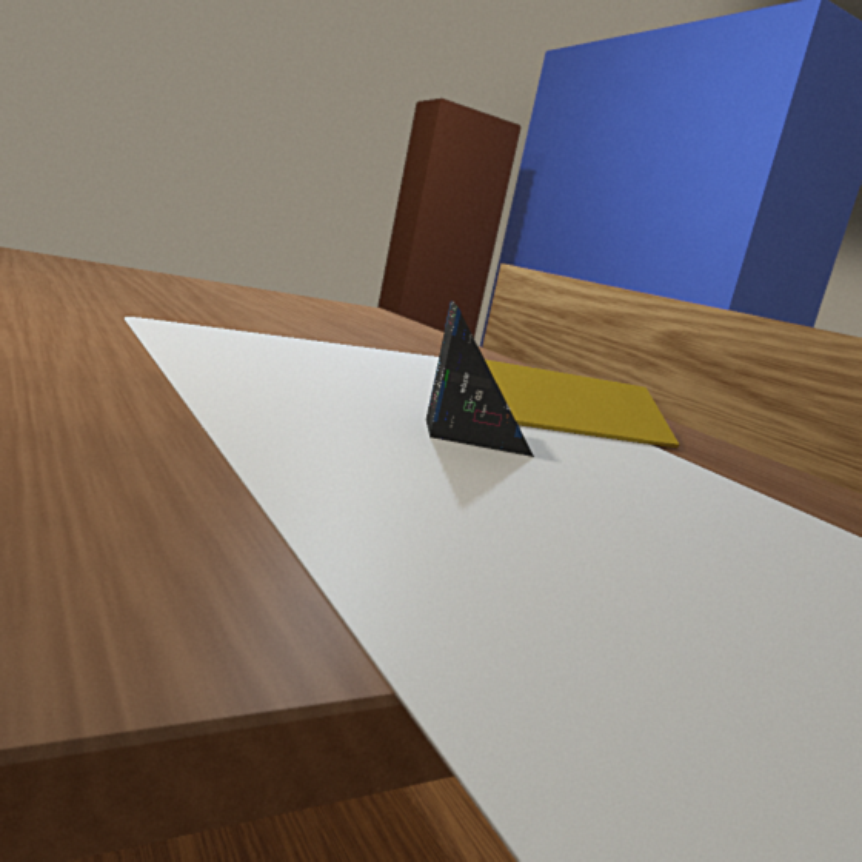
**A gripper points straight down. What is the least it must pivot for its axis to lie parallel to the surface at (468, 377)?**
about 0°

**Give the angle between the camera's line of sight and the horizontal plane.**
about 13°

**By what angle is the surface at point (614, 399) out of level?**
about 26°

